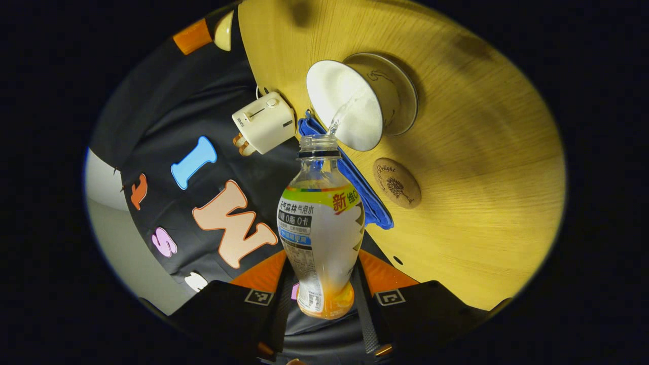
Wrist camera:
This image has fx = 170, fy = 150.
Prompt: distance from camera to pixel 405,150, in mm?
Response: 161 mm

Prompt: Give me the range from the camera to pixel 281,219. Use mm.
Response: 94 mm

Prompt: Out of pixel 453,242 and pixel 255,70, which is closer in?
Response: pixel 453,242

Prompt: distance from camera to pixel 307,204, in mm?
Response: 86 mm

Prompt: What's the z-distance of pixel 296,256 from the camera, in mm?
Response: 92 mm

Prompt: Find the distance between pixel 227,172 and the camera. Use mm.
Response: 645 mm

Prompt: Pixel 453,242 from pixel 296,256, distance, in mm?
Response: 235 mm

Prompt: How far do you reckon pixel 281,219 is from pixel 405,150, in mm?
Response: 150 mm

